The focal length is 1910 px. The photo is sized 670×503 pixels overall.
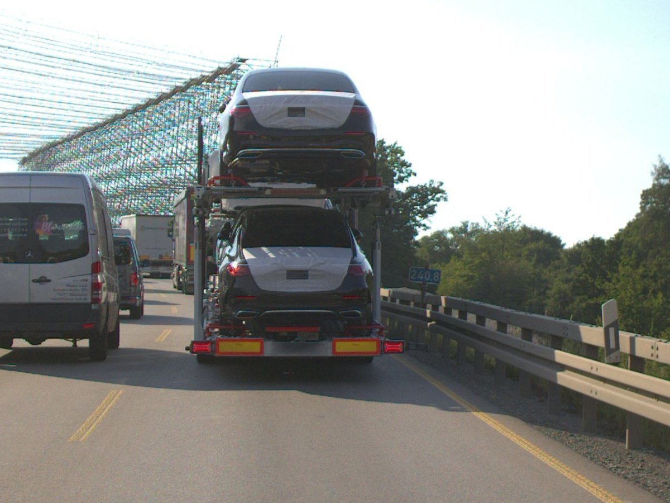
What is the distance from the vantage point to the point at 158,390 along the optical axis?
855 inches

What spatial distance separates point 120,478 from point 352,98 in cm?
970

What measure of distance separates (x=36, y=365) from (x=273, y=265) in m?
4.88

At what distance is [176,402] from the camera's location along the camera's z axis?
1969 centimetres

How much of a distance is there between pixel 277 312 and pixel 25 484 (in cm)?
948

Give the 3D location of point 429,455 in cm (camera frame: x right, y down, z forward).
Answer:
(74, 159, 1499)

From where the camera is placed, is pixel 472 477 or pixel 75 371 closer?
pixel 472 477

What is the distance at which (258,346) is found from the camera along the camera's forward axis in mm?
22212

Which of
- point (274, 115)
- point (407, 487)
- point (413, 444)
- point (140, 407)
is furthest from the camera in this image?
point (274, 115)

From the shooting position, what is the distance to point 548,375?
71.7 ft

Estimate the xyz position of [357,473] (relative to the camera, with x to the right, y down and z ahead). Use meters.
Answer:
(0.16, 1.56, 13.59)

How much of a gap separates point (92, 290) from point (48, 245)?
841 millimetres

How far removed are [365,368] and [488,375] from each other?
167 centimetres

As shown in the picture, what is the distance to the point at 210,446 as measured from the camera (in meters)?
15.5

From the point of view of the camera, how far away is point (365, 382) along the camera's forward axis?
22.8 m

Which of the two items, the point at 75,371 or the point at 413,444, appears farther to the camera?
the point at 75,371

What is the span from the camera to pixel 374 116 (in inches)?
874

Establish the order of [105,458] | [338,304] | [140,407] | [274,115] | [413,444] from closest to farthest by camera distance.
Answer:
[105,458], [413,444], [140,407], [274,115], [338,304]

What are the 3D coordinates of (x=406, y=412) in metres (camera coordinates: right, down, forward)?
(0.71, 1.59, 18.96)

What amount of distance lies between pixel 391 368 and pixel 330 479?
1249 cm

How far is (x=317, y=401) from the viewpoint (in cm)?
2029

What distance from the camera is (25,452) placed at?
14.7 meters
